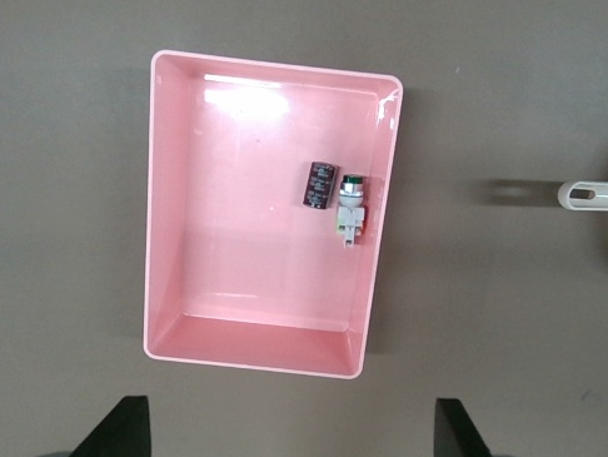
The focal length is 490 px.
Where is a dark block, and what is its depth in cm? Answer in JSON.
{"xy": [319, 185], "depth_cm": 57.3}
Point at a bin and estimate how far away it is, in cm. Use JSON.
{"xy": [250, 200], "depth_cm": 59.5}
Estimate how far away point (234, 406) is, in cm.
65.7
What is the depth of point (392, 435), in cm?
66.8
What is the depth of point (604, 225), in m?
0.60
